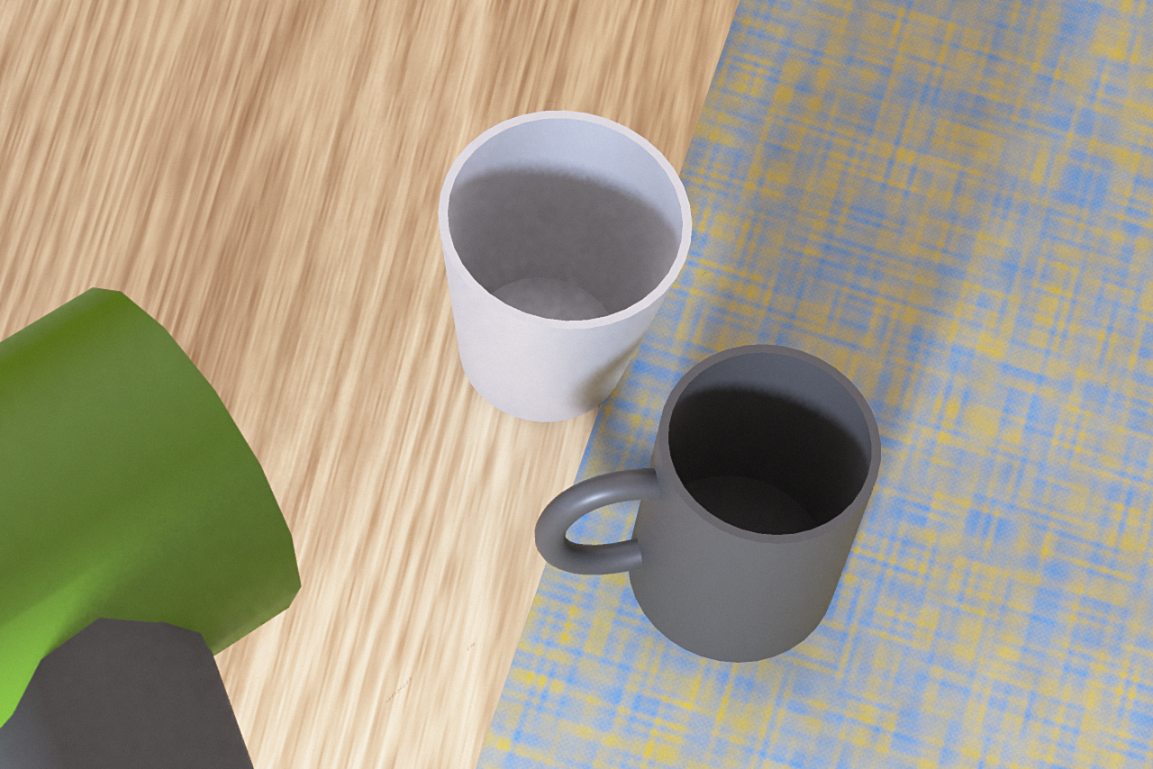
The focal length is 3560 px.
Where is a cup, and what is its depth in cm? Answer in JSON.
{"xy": [558, 256], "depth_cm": 122.5}
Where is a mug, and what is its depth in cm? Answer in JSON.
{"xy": [750, 473], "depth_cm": 120.2}
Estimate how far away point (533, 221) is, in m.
1.21
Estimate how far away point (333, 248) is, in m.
1.24
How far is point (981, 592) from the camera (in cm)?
119.7
